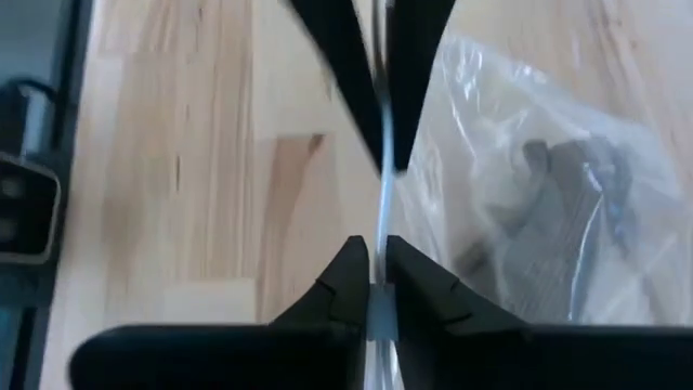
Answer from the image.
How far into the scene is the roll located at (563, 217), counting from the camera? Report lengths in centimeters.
approximately 16.6 cm

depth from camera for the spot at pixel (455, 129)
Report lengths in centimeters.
approximately 18.4 cm

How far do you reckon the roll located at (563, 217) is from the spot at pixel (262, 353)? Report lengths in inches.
approximately 6.8 in

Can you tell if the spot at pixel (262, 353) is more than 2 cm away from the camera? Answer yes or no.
yes

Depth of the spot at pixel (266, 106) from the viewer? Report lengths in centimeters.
approximately 19.0 cm

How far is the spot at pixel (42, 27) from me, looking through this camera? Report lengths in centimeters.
approximately 20.6 cm

